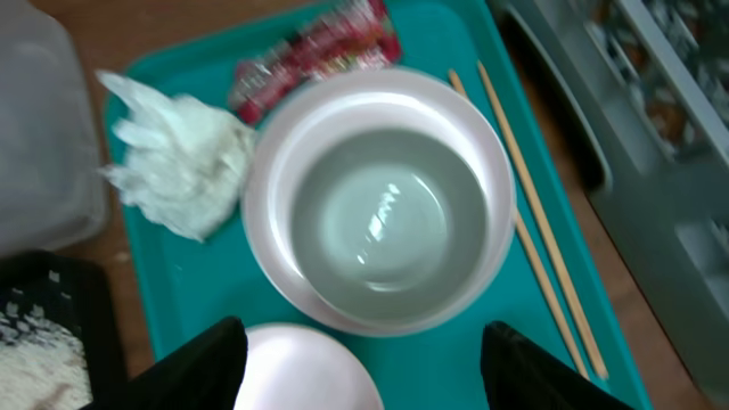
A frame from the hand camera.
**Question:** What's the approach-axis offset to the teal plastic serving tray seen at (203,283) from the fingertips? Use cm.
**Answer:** Around 14.5 cm.

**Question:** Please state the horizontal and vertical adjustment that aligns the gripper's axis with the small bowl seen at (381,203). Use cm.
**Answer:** 1.1 cm to the right and 4.3 cm down.

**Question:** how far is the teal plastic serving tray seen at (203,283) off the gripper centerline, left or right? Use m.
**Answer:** 0.118 m to the left.

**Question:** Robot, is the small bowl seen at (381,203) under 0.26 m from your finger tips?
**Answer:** Yes.

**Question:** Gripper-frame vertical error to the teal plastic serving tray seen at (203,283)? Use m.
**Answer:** 0.096 m down.

